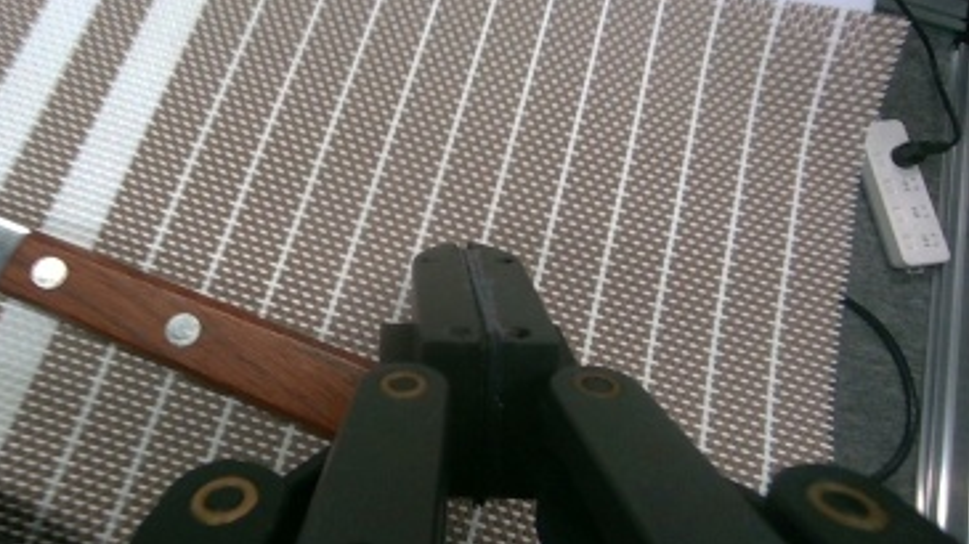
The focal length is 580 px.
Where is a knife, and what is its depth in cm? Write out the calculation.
Location: (245, 356)
Edges: (82, 325), (109, 258)
Size in the image = sqrt((109 - 82)**2 + (325 - 258)**2) = 72 px
Real size ~ 1.3 cm
Depth = focal length * real size / size in the image = 580 * 1.3 / 72 = 10.5 cm
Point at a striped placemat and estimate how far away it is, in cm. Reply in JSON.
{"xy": [261, 112], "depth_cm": 12.6}
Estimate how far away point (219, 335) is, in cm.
10.6
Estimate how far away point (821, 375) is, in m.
0.12
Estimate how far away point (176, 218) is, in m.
0.12
